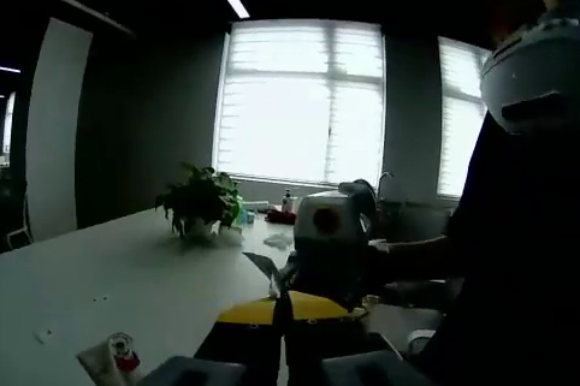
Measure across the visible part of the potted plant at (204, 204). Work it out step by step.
Actual size ≈ 30.8 cm
Edge pixels: (178, 184), (229, 225)
Size in pixels = sqrt((229 - 178)^2 + (225 - 184)^2) = 65 px
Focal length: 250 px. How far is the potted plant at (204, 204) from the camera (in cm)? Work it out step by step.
Distance = focal length * actual size / size in pixels = 250 * 30.8 / 65 = 118.5 cm
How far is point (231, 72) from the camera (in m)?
2.65
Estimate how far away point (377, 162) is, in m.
2.41
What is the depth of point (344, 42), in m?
2.37
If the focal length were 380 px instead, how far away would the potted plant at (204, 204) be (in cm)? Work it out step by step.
Distance = focal length * actual size / size in pixels = 380 * 30.8 / 65 = 180.1 cm
